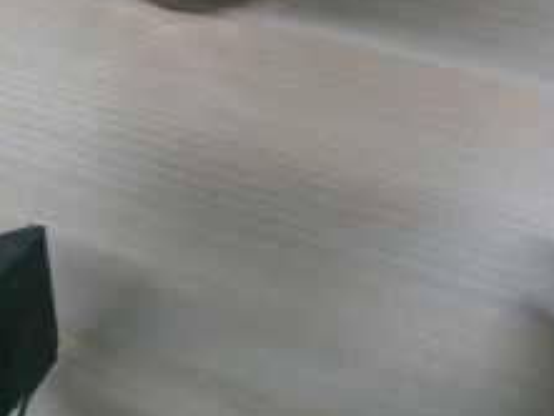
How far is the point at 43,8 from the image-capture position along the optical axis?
0.136 m

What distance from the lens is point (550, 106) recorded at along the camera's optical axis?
4.76 inches

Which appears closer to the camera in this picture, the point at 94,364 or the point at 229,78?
the point at 94,364

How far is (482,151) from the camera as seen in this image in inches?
4.58

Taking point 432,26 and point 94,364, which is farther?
point 432,26

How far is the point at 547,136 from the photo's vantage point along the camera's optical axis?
0.118m

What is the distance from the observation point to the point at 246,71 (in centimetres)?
12.6

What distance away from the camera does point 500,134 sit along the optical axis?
0.118 meters

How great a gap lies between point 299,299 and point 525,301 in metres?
0.042

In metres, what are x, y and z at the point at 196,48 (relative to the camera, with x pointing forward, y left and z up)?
(0.130, 0.019, 0.038)

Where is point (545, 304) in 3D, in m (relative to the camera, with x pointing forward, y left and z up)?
(0.102, -0.050, -0.018)

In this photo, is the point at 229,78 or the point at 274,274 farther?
the point at 229,78

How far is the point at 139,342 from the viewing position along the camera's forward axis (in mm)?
100

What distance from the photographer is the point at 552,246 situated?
107 millimetres

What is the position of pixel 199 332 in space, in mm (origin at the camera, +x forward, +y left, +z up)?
(101, 14, -23)

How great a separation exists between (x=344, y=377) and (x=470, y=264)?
3.3 cm

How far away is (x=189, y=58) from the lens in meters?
0.128

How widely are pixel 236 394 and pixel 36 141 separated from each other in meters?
0.070

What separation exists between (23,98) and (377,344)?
0.095 metres

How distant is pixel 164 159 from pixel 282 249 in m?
0.033

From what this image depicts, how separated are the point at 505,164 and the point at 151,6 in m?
0.092
